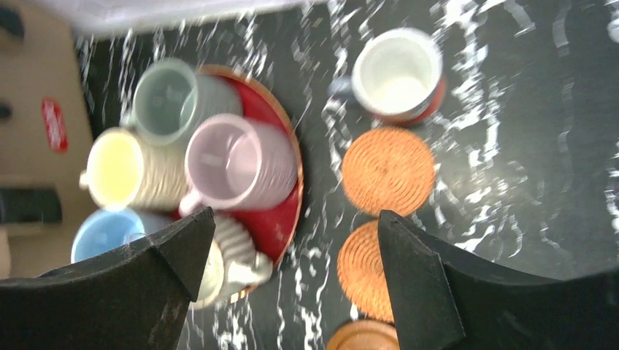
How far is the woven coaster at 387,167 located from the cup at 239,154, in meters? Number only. 0.168
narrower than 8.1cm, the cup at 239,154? No.
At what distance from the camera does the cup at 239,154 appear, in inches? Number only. 14.4
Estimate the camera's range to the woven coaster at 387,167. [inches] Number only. 13.5
